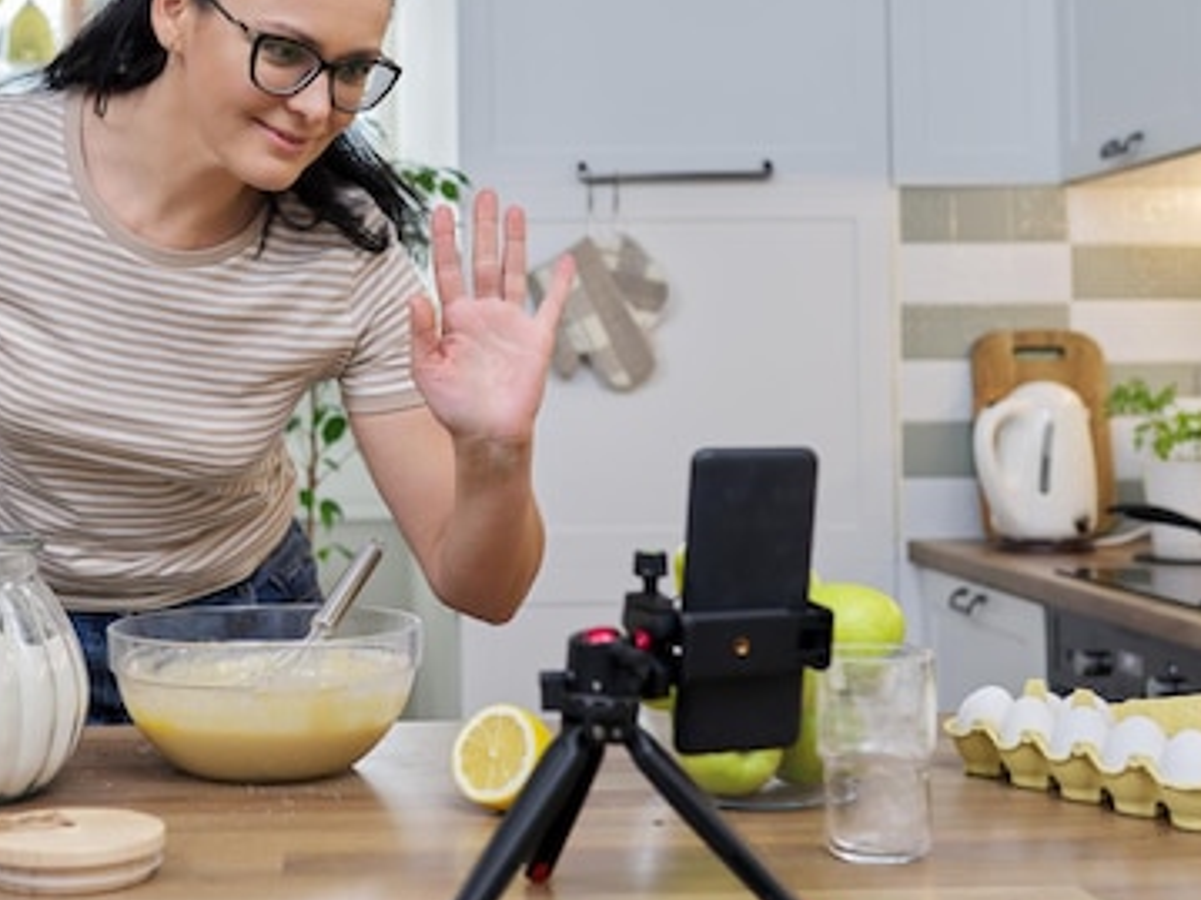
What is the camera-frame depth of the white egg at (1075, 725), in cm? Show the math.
Edge pixels: (1050, 733), (1107, 733)
True span parallel to the image plane ≈ 3.8 cm
Span in the image = 1107 - 1050 = 57 px
Focal length ≈ 1920 px
Distance = focal length * true span / span in the image = 1920 * 3.8 / 57 = 128.0 cm
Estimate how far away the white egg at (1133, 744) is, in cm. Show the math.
Edge pixels: (1100, 746), (1164, 746)
True span parallel to the image plane ≈ 4.1 cm
Span in the image = 1164 - 1100 = 64 px
Distance = focal length * true span / span in the image = 1920 * 4.1 / 64 = 123.0 cm
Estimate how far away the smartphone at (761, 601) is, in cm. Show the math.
Edge pixels: (765, 448), (750, 750)
True span parallel to the image plane ≈ 16.4 cm
Span in the image = sqrt((765 - 750)^2 + (750 - 448)^2) = 302 px
Distance = focal length * true span / span in the image = 1920 * 16.4 / 302 = 104.3 cm
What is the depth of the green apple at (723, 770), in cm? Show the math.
Edge pixels: (679, 765), (782, 759)
True span parallel to the image plane ≈ 6.8 cm
Span in the image = sqrt((782 - 679)^2 + (765 - 759)^2) = 103 px
Distance = focal length * true span / span in the image = 1920 * 6.8 / 103 = 126.8 cm
